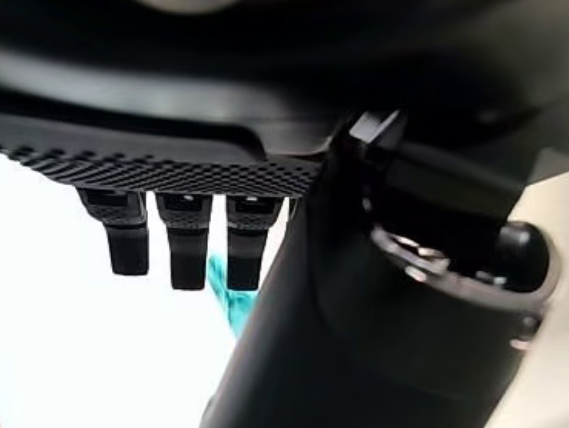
- Work out how far the spot at (77, 328) is from the camera's viewpoint. (Unit: inches)
- ~21.2 in
- From where the camera stands, is the spot at (269, 210) or the spot at (66, 348) closer?
- The spot at (269, 210)
- 10 in: is the spot at (260, 239) farther than that from the camera?
- No
- Give me the range from the camera to the spot at (232, 140). (Unit: inches)
- ~2.6 in
- How far from the camera would you say the spot at (142, 133) is in inches?
- ~2.5 in
- Report the depth value at the spot at (389, 168). (Unit: inches)
- ~2.6 in
- Kindly provide the distance between the spot at (260, 239) and the spot at (66, 348). (Unit: inches)
- ~18.4 in
